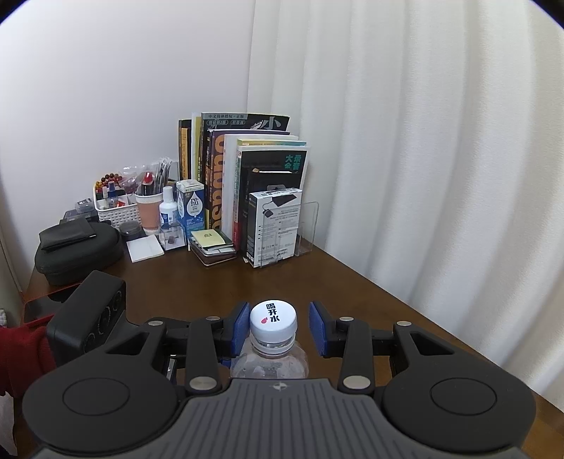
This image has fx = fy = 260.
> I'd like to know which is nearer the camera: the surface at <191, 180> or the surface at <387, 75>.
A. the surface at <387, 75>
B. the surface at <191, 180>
A
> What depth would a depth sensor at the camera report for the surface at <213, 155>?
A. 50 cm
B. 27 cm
A
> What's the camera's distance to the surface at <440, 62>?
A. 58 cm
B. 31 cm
B
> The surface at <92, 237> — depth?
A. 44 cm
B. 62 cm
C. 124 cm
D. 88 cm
A
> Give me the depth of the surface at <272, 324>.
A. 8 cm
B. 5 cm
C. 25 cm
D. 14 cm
D
